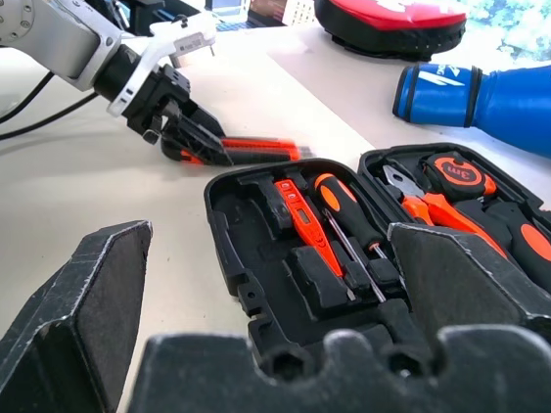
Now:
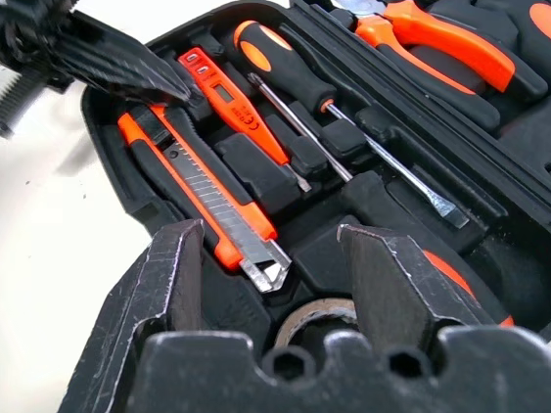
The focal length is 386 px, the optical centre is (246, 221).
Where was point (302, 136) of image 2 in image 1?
[354, 261]
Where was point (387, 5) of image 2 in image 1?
[425, 193]
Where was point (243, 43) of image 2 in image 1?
[322, 187]
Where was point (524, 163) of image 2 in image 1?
hidden
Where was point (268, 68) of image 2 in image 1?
[337, 209]
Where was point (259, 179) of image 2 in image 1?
[321, 282]
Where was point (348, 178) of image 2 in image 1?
[383, 300]
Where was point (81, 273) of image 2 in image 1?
[168, 309]
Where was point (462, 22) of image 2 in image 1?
[475, 220]
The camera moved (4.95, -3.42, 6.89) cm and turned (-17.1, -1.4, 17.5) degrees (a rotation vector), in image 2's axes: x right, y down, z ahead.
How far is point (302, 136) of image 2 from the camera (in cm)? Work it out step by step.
Match in image 1: (354, 261)
Lens distortion: small
With the camera's turn undone = (354, 261) rotated by (17.1, 1.4, -17.5) degrees = (357, 109)
Shift in x = 357 - 302 = 55 px
Pixels from centre = 357 - 246 = 111 px
Depth = (focal length * move right - pixels from centre * move ahead) / shift = (386 * 4.95 - 111 * 6.89) / 55 = (1910.7 - 764.79) / 55 = 1145.91 / 55 = 20.8 cm
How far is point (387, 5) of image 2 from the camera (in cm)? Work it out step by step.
Match in image 1: (425, 193)
Lens distortion: small
With the camera's turn undone = (425, 193) rotated by (17.1, 1.4, -17.5) degrees = (417, 10)
Shift in x = 417 - 387 = 30 px
Pixels from centre = 417 - 246 = 171 px
Depth = (focal length * move right - pixels from centre * move ahead) / shift = (386 * 4.95 - 171 * 6.89) / 30 = (1910.7 - 1178.19) / 30 = 732.51 / 30 = 24.4 cm
